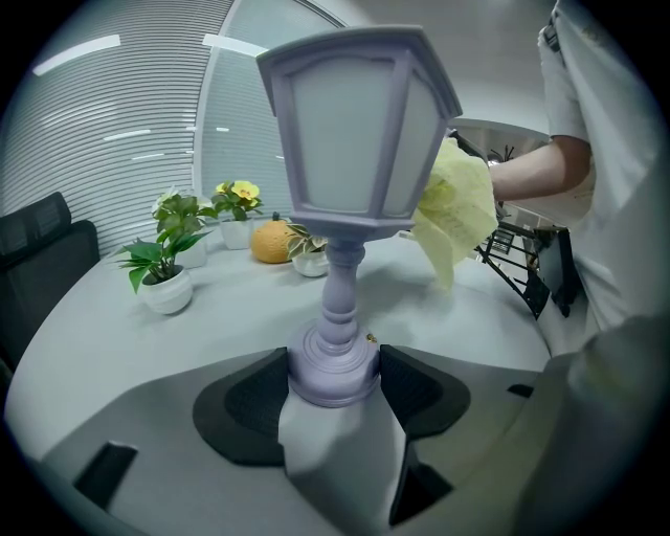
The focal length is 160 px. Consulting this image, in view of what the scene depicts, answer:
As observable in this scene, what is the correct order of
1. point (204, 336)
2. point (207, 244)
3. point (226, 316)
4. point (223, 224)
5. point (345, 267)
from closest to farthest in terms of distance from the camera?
point (345, 267)
point (204, 336)
point (226, 316)
point (223, 224)
point (207, 244)

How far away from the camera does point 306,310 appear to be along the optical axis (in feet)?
0.562

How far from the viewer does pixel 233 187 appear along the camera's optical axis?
0.877 feet

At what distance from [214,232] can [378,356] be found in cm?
64.7

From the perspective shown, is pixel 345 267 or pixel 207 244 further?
pixel 207 244

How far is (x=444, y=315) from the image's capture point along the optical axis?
0.564 feet

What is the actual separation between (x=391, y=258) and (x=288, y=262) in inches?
8.92

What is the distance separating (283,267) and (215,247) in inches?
9.19

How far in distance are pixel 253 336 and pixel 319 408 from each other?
0.283 ft

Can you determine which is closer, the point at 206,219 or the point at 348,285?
the point at 348,285

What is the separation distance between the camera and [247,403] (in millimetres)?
48

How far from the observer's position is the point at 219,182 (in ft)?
1.840

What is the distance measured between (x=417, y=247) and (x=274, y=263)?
0.417 metres

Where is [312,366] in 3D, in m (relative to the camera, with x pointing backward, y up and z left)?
(-0.084, -0.058, 0.014)

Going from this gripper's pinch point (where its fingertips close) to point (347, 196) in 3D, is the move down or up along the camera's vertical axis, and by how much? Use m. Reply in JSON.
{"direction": "up", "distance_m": 0.075}

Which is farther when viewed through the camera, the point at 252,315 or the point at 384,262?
the point at 384,262

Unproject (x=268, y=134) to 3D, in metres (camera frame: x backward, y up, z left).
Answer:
(-0.614, 0.677, 0.338)

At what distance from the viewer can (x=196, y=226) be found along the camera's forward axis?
0.646ft

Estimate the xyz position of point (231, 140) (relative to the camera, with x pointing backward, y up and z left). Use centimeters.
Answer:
(-51.7, 58.0, 46.9)

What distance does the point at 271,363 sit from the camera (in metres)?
0.068

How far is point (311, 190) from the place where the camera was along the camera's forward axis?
0.149 ft

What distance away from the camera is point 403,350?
0.079 meters

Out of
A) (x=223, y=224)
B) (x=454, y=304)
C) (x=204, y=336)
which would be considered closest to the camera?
(x=204, y=336)

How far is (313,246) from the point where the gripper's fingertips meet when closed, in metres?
0.130

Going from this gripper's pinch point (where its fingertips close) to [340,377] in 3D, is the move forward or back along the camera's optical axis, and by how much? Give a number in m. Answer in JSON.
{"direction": "back", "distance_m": 0.029}

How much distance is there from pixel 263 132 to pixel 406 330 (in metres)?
0.964

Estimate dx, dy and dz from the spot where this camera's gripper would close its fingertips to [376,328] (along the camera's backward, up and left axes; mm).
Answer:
(-43, -7, -33)
